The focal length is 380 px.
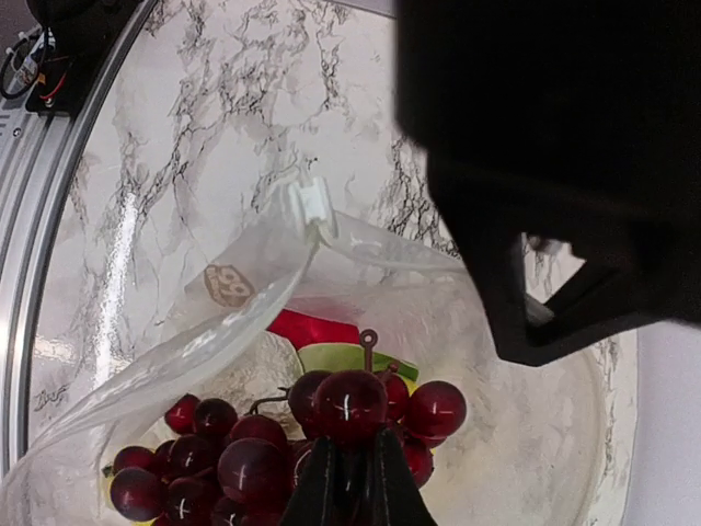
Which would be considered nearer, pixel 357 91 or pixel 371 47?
pixel 357 91

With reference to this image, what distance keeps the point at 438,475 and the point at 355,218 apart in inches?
9.84

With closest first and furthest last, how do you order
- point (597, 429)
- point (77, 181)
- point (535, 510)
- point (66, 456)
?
point (66, 456), point (77, 181), point (535, 510), point (597, 429)

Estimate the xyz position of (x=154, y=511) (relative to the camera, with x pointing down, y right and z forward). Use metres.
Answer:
(0.098, -0.073, 0.112)

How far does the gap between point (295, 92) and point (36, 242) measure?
290mm

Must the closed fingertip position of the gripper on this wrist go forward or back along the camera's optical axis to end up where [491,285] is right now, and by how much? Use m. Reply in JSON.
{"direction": "back", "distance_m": 0.023}

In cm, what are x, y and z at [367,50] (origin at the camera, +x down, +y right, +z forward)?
(-25.0, 3.1, 40.4)

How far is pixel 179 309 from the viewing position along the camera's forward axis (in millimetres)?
280

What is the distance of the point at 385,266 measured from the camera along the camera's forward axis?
1.086ft

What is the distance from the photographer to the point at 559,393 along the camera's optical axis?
0.357 m

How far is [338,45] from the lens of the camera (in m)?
0.395

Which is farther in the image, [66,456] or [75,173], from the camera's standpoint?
[75,173]

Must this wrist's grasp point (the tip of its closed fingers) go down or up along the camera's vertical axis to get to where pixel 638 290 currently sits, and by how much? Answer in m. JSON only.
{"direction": "up", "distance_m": 0.045}

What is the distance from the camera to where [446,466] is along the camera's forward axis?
0.305m

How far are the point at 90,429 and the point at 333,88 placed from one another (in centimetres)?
39.6

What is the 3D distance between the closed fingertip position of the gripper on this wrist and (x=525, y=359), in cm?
5.6

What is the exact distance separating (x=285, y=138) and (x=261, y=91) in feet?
0.205

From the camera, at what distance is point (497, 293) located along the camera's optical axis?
7.2 centimetres

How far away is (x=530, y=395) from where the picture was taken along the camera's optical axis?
346mm

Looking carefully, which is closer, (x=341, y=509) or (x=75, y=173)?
(x=341, y=509)

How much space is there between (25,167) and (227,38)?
254 mm

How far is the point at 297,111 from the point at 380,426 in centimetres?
33.2

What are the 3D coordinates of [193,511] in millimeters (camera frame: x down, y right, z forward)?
(92, -55, 111)

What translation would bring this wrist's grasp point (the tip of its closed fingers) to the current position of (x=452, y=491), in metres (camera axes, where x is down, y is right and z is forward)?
(0.166, 0.104, 0.207)

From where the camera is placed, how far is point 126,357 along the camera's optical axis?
0.856 ft

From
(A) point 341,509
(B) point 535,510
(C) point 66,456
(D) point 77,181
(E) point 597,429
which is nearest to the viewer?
(A) point 341,509

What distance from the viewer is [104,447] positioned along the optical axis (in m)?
0.232
